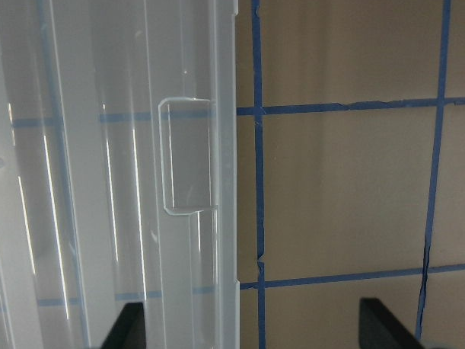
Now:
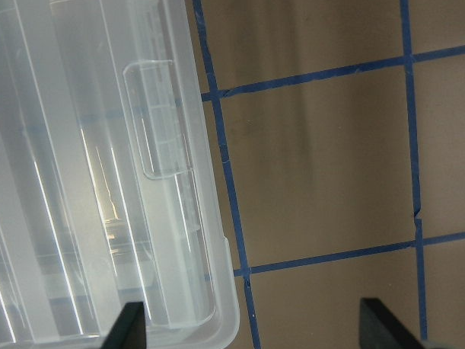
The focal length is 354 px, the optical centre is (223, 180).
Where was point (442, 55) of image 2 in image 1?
[290, 110]
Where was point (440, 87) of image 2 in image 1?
[287, 140]
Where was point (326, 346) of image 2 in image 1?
out of view
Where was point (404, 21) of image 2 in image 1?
[256, 74]
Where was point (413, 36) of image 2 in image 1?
[264, 90]
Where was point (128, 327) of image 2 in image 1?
on the gripper
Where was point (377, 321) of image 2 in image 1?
on the gripper
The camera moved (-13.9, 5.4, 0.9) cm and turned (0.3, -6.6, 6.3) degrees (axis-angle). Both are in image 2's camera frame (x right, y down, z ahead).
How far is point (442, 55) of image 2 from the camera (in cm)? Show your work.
In image 1: (290, 110)
Lens distortion: small
Corrected for the turn = (290, 110) rotated by (-0.3, 6.6, -6.3) degrees = (325, 101)
Parallax in x = 325 - 442 = -117 px
Pixels from centre = 325 - 223 = 102 px
Depth = (focal length * move right - pixels from centre * move ahead) / parallax = (354 * (-13.9) - 102 * 0.9) / (-117) = (-4920.6 - 91.8) / (-117) = -5012.4 / (-117) = 42.8 cm
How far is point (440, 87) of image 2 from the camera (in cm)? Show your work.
In image 1: (287, 140)
Lens distortion: small
Corrected for the turn = (287, 140) rotated by (-0.3, 6.6, -6.3) degrees = (325, 132)
Parallax in x = 325 - 440 = -115 px
Pixels from centre = 325 - 223 = 102 px
Depth = (focal length * move right - pixels from centre * move ahead) / parallax = (354 * (-13.9) - 102 * 0.9) / (-115) = (-4920.6 - 91.8) / (-115) = -5012.4 / (-115) = 43.6 cm
